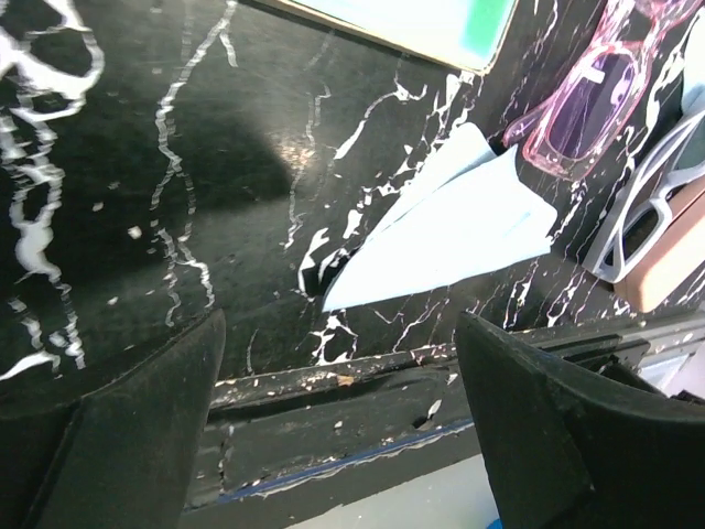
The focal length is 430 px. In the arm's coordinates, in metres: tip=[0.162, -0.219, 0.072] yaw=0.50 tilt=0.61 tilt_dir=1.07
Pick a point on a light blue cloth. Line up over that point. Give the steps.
Light blue cloth: pixel (466, 219)
Going straight down, the gripper lands at: (275, 250)
Gap right in the image ≈ 0.105 m
Gap up in the image ≈ -0.006 m, after correcting for the viewing angle (in raw pixels, the point is above the landing spot)
Image right, in the arm's axes = (cos(yaw), sin(yaw)) = (cos(0.50), sin(0.50)) = (0.878, 0.479)
Image up, in the arm's axes = (-sin(yaw), cos(yaw)) = (-0.479, 0.878)
Move = gap right × image right + gap up × image up = 0.105 × (0.878, 0.479) + (-0.006) × (-0.479, 0.878) = (0.095, 0.045) m
Goal = tip + move = (0.162, -0.219) + (0.095, 0.045) = (0.257, -0.174) m
Length of the move = √(0.095² + 0.045²) = 0.105 m
Lined up already (within 0.02 m)? 0.105 ≥ 0.02, so no
